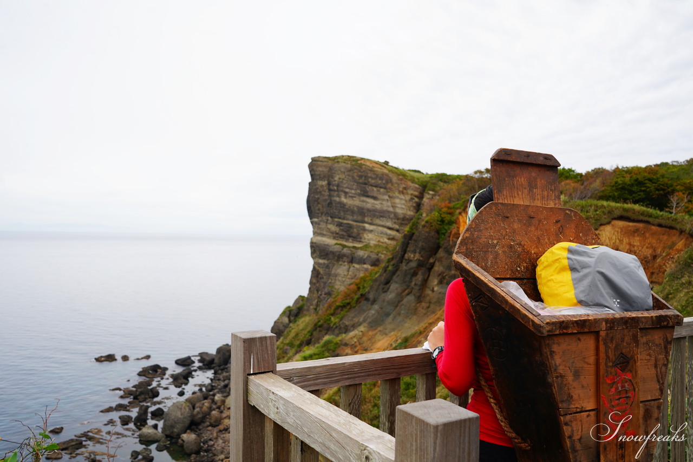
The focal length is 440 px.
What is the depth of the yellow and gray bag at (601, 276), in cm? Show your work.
Edges: (536, 273), (649, 283)
Actual span ≈ 38.5 cm
Span in the image = sqrt((649 - 536)^2 + (283 - 273)^2) = 113 px
Distance from the camera = focal length * actual span / span in the image = 440 * 38.5 / 113 = 149.9 cm
